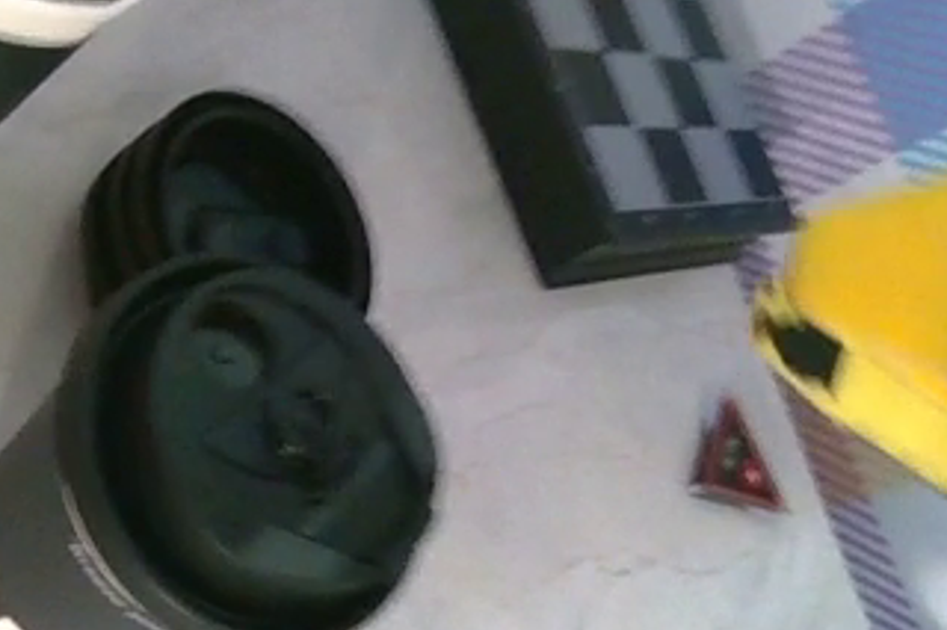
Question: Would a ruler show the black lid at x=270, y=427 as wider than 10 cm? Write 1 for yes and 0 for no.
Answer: 0

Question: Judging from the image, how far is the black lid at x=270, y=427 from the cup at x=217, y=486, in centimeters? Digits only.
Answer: 1.9

